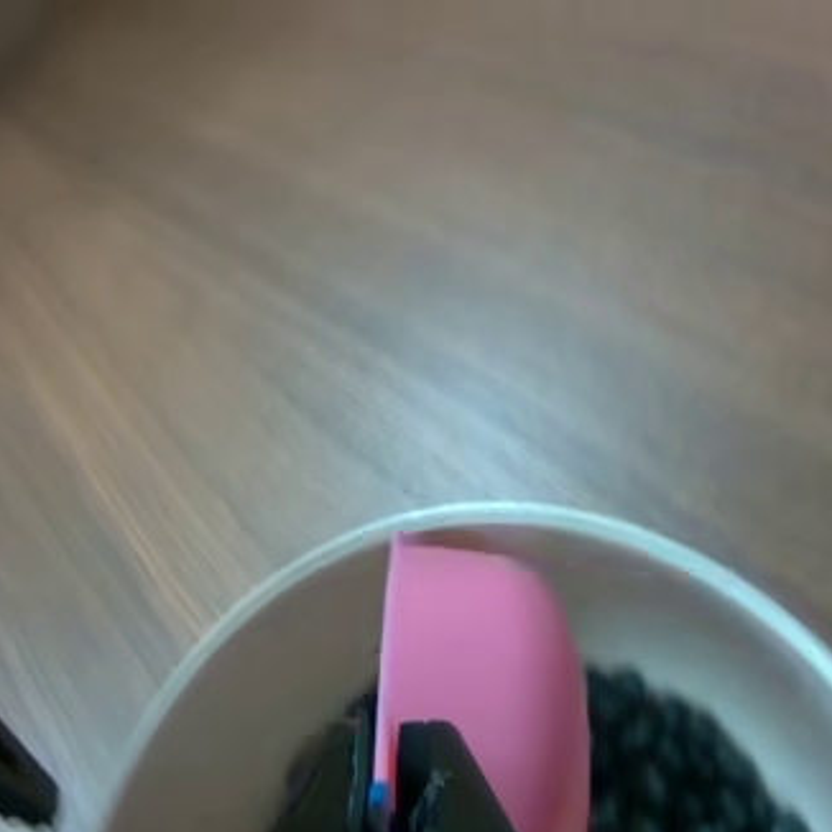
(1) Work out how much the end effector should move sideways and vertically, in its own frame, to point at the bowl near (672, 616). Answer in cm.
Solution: 5.8 cm to the right / 3.1 cm down
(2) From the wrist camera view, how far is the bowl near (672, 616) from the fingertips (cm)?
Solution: roughly 9.8 cm
